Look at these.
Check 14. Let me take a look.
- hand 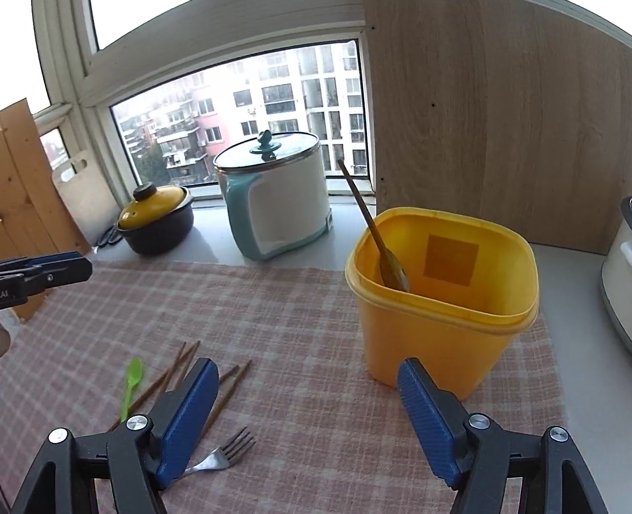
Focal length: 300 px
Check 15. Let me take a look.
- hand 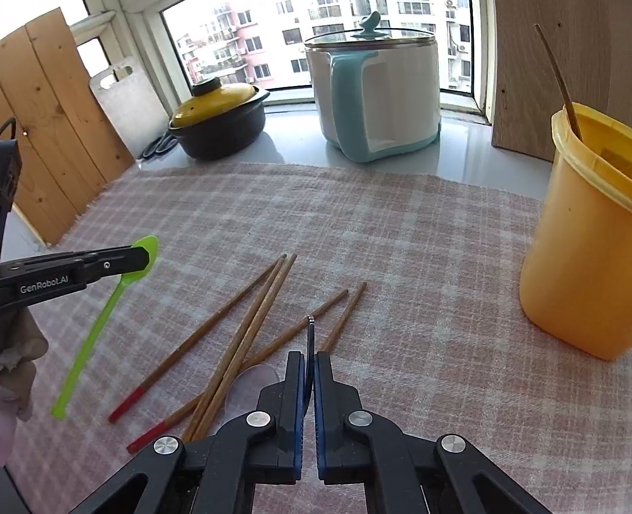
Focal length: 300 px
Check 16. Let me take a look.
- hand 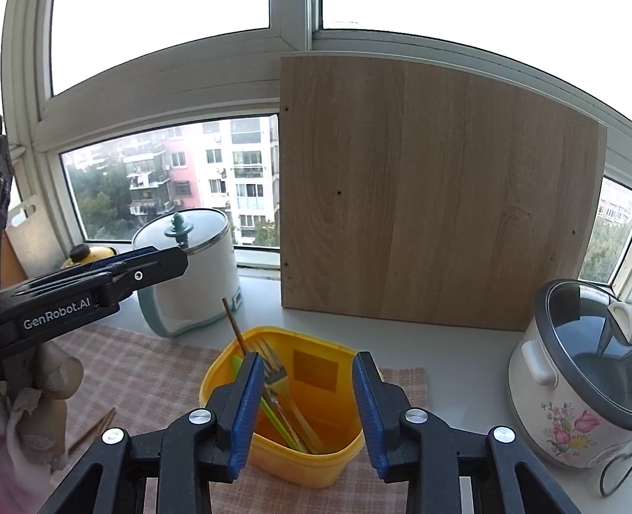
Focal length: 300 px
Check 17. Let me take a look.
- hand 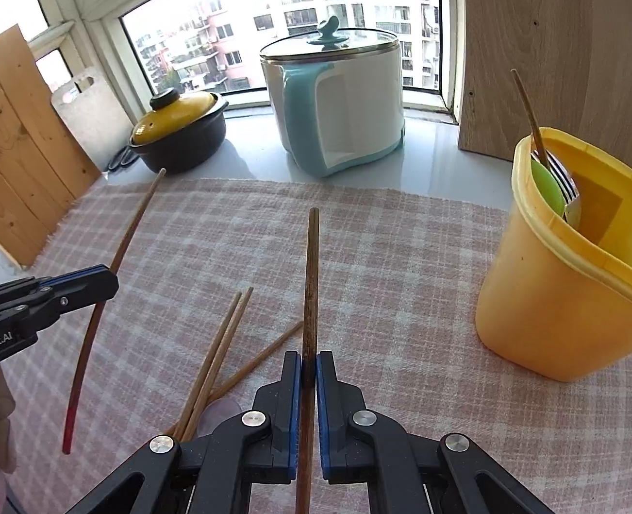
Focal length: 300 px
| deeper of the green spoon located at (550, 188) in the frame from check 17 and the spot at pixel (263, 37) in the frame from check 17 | spot at pixel (263, 37) in the frame from check 17 |
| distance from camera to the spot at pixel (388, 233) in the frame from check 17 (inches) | 11.0 |
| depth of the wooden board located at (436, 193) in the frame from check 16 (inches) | 15.8 |
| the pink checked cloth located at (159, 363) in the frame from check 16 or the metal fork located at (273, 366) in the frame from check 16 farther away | pink checked cloth |
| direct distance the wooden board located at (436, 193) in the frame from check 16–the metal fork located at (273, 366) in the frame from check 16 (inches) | 12.6 |
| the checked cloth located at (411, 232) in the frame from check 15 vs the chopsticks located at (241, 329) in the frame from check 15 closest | chopsticks |
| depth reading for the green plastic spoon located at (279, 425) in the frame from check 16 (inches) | 10.1 |
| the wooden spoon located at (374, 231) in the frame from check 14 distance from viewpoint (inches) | 9.7 |
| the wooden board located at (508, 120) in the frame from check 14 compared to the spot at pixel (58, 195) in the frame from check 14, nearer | wooden board located at (508, 120) in the frame from check 14 |
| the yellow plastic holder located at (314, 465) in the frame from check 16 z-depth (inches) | 6.7 |
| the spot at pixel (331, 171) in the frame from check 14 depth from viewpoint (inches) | 24.2 |
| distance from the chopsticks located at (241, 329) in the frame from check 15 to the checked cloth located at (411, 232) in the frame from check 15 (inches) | 6.7 |
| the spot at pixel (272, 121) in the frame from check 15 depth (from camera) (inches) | 20.0 |
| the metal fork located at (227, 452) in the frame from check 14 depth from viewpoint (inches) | 9.1 |
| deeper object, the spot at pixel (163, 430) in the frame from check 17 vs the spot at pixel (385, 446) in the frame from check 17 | spot at pixel (163, 430) in the frame from check 17 |
